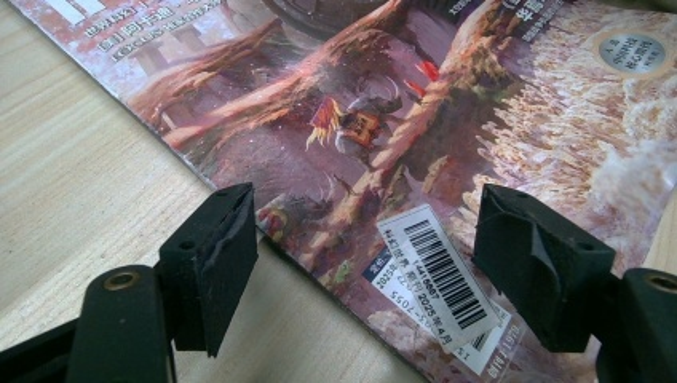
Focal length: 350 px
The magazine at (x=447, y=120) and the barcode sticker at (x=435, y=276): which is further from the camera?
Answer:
The magazine.
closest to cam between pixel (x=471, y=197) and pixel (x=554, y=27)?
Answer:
Pixel (x=471, y=197).
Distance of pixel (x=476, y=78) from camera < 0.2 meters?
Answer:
Yes.
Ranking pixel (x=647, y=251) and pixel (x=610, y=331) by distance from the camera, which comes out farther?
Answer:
Pixel (x=647, y=251).
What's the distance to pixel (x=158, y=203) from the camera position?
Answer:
0.110 meters.
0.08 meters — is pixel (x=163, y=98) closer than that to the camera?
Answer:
No.
